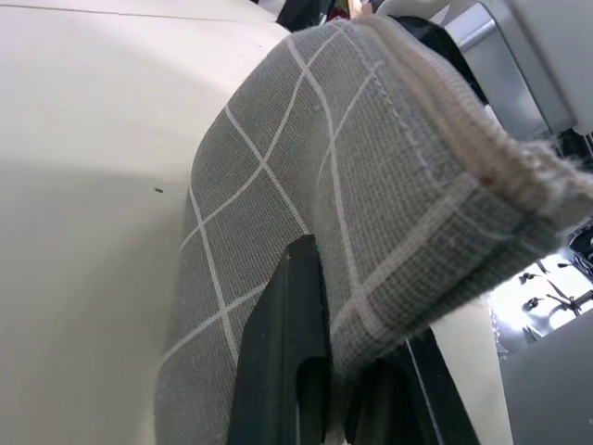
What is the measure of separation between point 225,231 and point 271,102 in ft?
0.152

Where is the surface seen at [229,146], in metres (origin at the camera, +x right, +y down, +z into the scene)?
(-0.025, -0.030, 0.138)

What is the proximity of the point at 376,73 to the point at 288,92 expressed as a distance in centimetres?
4.6

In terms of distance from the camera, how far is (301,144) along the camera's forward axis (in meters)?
0.108

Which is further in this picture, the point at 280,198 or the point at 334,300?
the point at 280,198

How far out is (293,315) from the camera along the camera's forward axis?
60mm

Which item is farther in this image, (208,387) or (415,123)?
(208,387)

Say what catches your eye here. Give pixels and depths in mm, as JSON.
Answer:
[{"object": "checked fabric", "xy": [371, 185], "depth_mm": 65}]

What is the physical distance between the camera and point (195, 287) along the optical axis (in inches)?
4.64

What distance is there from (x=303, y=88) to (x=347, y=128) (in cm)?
4.1

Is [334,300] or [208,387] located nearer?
[334,300]

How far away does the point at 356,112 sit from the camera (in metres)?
0.078

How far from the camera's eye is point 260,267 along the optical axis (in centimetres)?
10.1

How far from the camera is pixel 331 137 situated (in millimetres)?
86

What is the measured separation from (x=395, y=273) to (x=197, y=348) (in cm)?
6.7

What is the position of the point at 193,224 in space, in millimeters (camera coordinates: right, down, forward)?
(-39, 0, 140)

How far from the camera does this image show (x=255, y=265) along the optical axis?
0.103m

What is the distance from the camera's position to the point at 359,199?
66 mm
